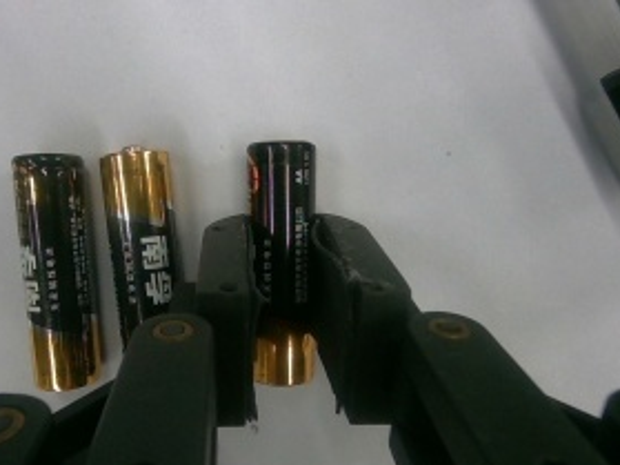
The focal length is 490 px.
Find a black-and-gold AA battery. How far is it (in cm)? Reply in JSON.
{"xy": [58, 263], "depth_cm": 9.8}
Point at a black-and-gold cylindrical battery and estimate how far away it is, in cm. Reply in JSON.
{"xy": [281, 161], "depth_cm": 8.6}
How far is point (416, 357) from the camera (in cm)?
6.7
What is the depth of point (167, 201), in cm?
10.0
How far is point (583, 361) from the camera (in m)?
0.109
